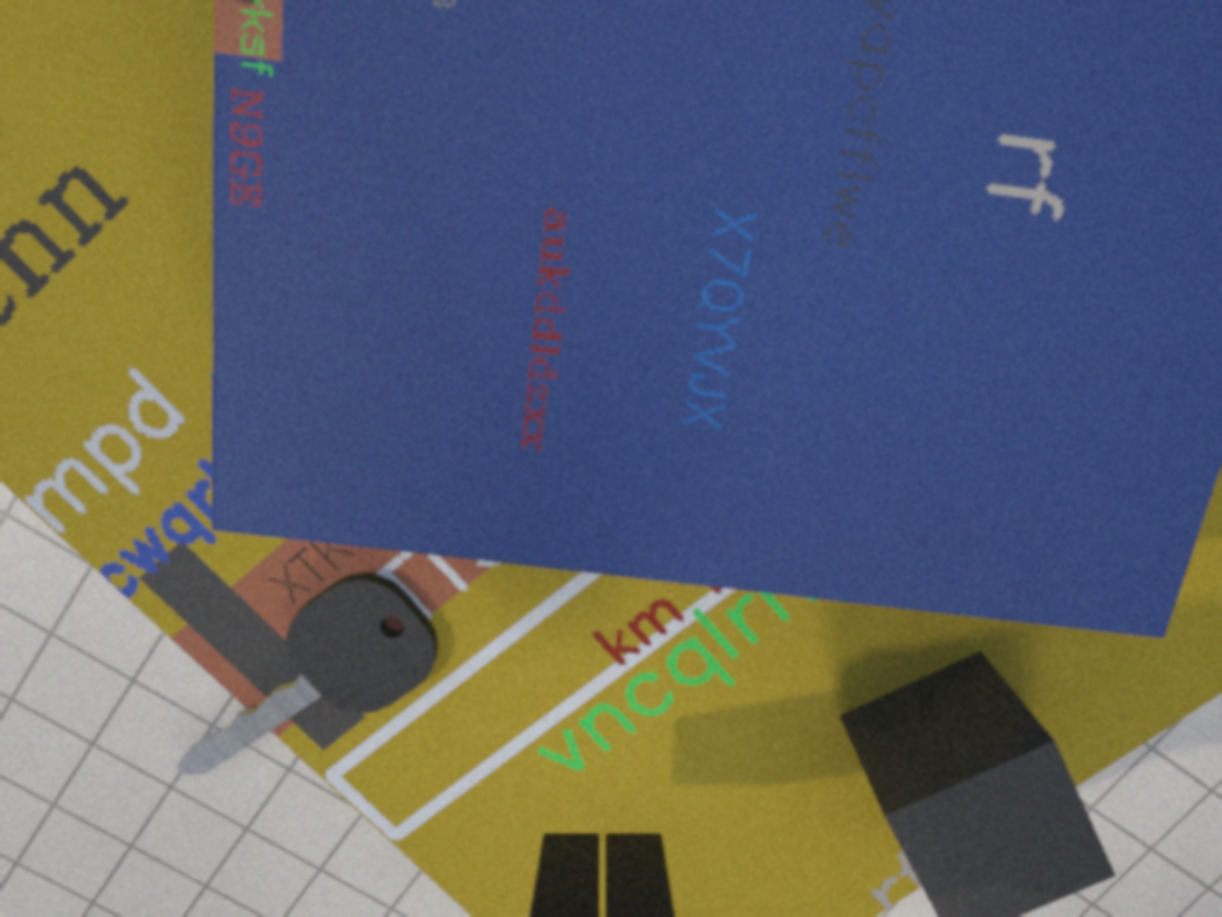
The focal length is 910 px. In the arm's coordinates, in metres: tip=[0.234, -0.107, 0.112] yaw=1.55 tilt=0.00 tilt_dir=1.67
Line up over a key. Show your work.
Key: pixel (337, 661)
Spot straight below the gripper: (602, 770)
Gap right in the image ≈ -0.042 m
Gap up in the image ≈ 0.023 m
Image right, in the arm's axes = (cos(yaw), sin(yaw)) = (cos(1.55), sin(1.55)) = (0.021, 1.000)
Image up, in the arm's axes = (-sin(yaw), cos(yaw)) = (-1.000, 0.021)
Move = gap right · image right + gap up · image up = -0.042 · (0.021, 1.000) + 0.023 · (-1.000, 0.021) = (-0.024, -0.042) m
Goal = tip + move = (0.234, -0.107) + (-0.024, -0.042) = (0.210, -0.149) m
Length of the move = √((-0.024)² + (-0.042)²) = 0.048 m
Lined up before moving (within 0.02 m)? 0.048 ≥ 0.02, so no
